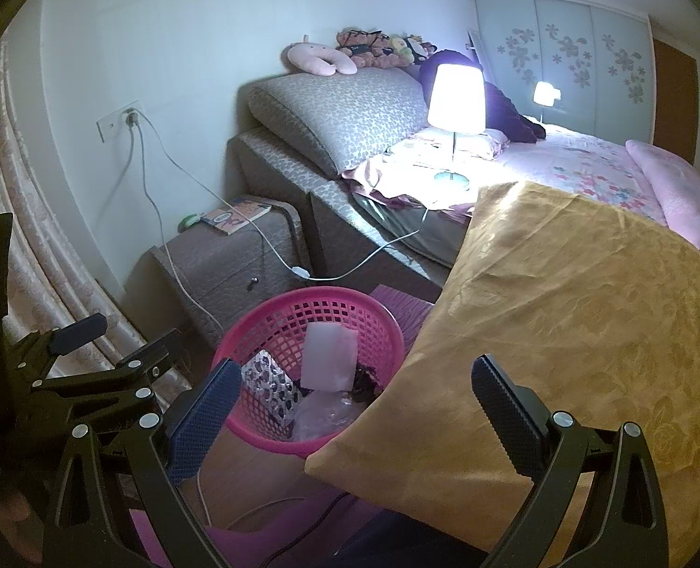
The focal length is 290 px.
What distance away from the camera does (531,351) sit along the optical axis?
0.580ft

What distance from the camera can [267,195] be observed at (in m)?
1.019

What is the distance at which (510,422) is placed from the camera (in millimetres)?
75

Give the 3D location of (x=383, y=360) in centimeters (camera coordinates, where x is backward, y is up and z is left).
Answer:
(-33.6, -9.2, -3.9)

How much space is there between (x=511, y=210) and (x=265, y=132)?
0.966 meters

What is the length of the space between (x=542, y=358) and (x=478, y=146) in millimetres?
1032

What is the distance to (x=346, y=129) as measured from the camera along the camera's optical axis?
0.909 meters

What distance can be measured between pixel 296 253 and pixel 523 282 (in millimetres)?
818

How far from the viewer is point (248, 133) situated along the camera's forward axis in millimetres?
954

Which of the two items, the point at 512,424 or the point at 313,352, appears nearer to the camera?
the point at 512,424

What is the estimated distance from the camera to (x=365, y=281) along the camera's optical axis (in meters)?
0.935

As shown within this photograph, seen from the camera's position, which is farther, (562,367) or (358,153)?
(358,153)

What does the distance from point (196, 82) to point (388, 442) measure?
47.04 inches

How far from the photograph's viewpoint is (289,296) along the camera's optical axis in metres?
0.358

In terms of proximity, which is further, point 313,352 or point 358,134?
point 358,134

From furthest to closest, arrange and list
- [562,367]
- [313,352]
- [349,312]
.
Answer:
[349,312] > [313,352] > [562,367]

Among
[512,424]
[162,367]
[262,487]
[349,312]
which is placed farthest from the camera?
[262,487]

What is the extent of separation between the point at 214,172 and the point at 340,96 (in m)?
0.571

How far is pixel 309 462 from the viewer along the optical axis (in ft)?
0.590

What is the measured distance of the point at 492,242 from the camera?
0.282 meters

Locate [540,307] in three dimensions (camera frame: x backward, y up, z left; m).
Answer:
(-0.204, -0.020, -0.160)

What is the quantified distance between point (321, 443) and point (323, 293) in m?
0.190

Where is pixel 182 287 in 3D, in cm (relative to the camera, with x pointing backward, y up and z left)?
(-67.9, -1.1, 44.7)
